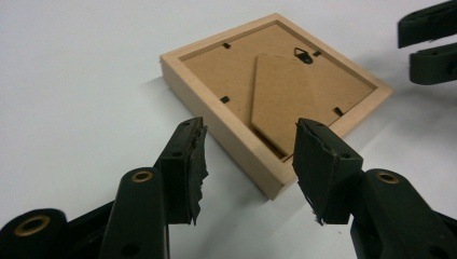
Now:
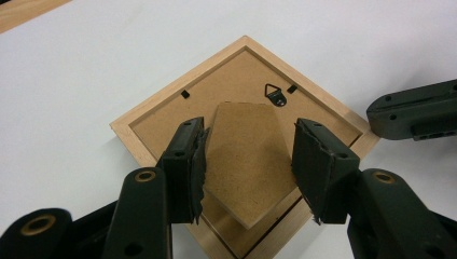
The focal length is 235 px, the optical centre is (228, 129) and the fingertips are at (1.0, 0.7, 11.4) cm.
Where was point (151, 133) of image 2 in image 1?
[197, 67]
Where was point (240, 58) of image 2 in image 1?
[272, 29]
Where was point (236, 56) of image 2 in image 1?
[268, 27]
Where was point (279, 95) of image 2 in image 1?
[307, 56]
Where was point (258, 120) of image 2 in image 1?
[291, 74]
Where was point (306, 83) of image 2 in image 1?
[329, 50]
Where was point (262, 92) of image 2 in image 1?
[292, 52]
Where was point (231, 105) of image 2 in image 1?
[267, 58]
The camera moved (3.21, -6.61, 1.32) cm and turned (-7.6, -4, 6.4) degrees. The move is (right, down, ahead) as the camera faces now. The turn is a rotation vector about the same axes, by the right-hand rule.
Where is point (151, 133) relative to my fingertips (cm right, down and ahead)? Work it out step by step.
In image 1: (197, 67)
Lens distortion: small
Without the rotation = (197, 67) rotated by (7.6, 4, -6.4) degrees = (204, 36)
Parallax in y = 36 - 133 = -97 px
Pixels from centre = 36 - 129 = -93 px
Depth = (focal length × move down - pixels from centre × move ahead) / parallax = (235 × (-6.61) - (-93) × 1.32) / (-97) = (-1553.35 - (-122.76)) / (-97) = -1430.59 / (-97) = 14.7 cm
Right of the camera = (x - centre x) × depth / focal length = (151 - 228) × 14.7 / 235 = -4.8 cm
Down from the camera = (y - centre y) × depth / focal length = (133 - 129) × 14.7 / 235 = 0.3 cm
From the fingertips = (right, down, depth) - fingertips = (-4.8, 0.3, 14.7) - (1.0, 0.7, 11.4) = (-5.8, -0.4, 3.3) cm
Between the fingers? no
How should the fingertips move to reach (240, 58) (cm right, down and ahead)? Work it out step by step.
In image 1: (272, 29)
Lens distortion: small
Without the rotation = (272, 29) rotated by (7.6, 4, -6.4) degrees = (279, -18)
Parallax in y = -18 - 58 = -76 px
Pixels from centre = -18 - 129 = -147 px
Depth = (focal length × move down - pixels from centre × move ahead) / parallax = (235 × (-6.61) - (-147) × 1.32) / (-76) = (-1553.35 - (-194.04)) / (-76) = -1359.31 / (-76) = 17.9 cm
Right of the camera = (x - centre x) × depth / focal length = (240 - 228) × 17.9 / 235 = 0.9 cm
Down from the camera = (y - centre y) × depth / focal length = (58 - 129) × 17.9 / 235 = -5.4 cm
From the fingertips = (right, down, depth) - fingertips = (0.9, -5.4, 17.9) - (1.0, 0.7, 11.4) = (-0.1, -6.1, 6.5) cm
Between the fingers? no
